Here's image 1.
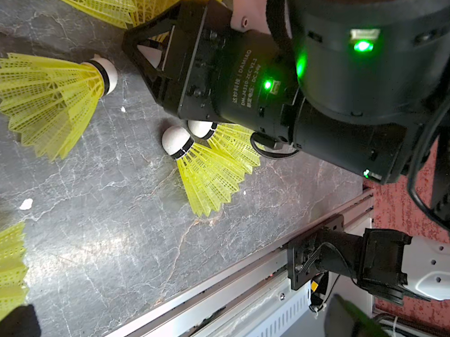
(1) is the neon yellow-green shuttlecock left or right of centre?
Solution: left
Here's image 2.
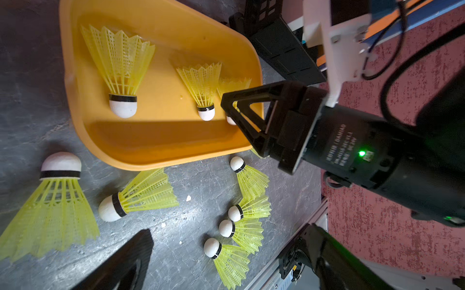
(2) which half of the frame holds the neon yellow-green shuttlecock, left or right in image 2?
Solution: left
